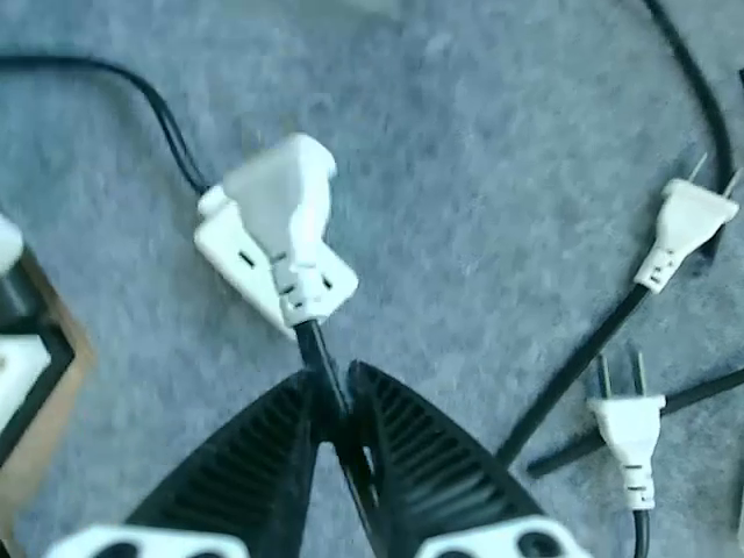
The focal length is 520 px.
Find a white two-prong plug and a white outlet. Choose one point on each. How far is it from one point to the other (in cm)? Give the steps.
White two-prong plug: pixel (629, 419), depth ≈ 17.8 cm
White outlet: pixel (223, 241), depth ≈ 16.3 cm
Gap in the image plane ≈ 14.5 cm
Depth gap = 17.8 − 16.3 = 1.5 cm
Total distance = √(gap in the image plane² + depth gap²) = √(14.5² + 1.5²) = 14.6 cm
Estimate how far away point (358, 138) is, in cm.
18.5
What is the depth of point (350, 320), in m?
0.18
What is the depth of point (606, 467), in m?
0.19
